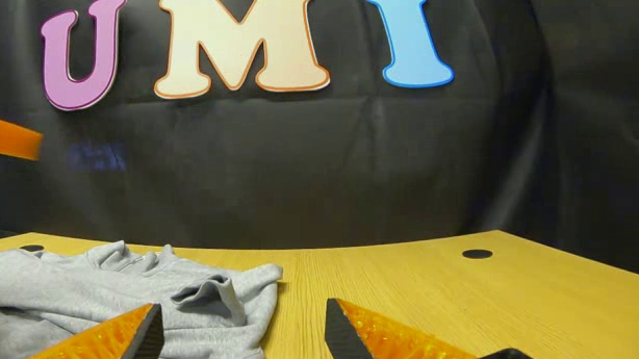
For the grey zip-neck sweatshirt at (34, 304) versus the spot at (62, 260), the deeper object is the spot at (62, 260).
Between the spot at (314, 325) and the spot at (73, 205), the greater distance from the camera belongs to the spot at (73, 205).
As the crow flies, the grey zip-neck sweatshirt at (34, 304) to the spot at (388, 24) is 85.6 cm.
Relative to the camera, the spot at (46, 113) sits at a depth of 59.8 cm.
